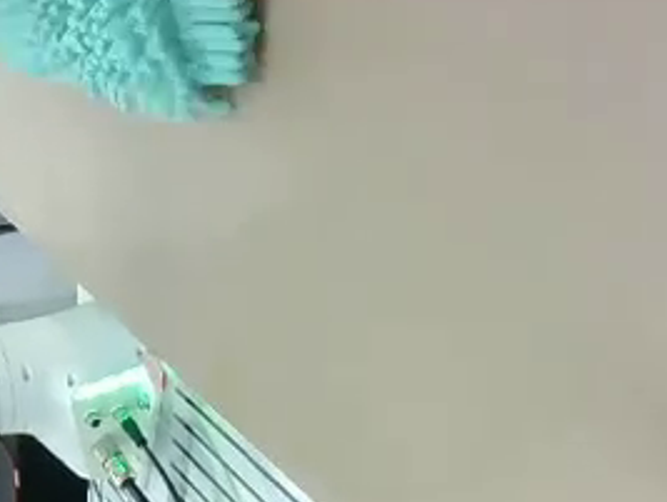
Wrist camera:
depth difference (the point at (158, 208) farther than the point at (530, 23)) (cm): 23.9
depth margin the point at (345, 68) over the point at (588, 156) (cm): 9.4
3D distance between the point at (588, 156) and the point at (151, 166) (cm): 32.0
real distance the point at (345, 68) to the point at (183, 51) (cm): 10.2
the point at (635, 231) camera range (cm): 28.7
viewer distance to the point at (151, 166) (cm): 55.0
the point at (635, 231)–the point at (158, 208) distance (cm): 33.4
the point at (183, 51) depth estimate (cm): 45.1
